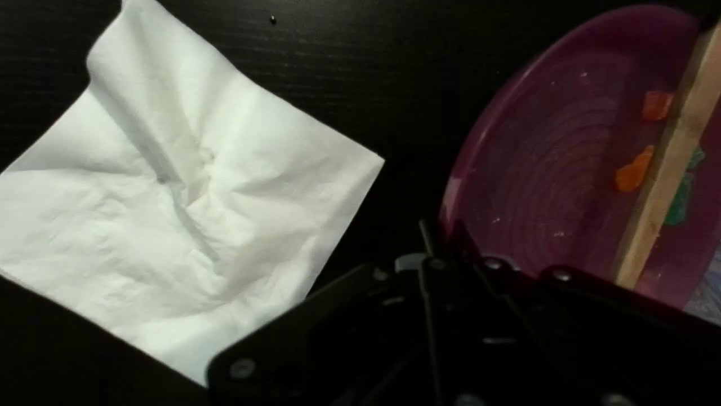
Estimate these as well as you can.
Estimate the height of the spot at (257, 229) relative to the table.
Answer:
0.017 m
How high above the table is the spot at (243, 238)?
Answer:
0.019 m
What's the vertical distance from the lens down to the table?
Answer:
0.243 m
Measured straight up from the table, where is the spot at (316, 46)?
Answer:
0.000 m
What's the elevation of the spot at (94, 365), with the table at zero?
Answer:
0.000 m
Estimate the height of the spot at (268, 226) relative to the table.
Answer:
0.015 m
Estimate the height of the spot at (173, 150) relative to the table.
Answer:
0.018 m
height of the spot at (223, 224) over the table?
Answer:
0.016 m
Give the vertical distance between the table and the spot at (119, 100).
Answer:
0.016 m
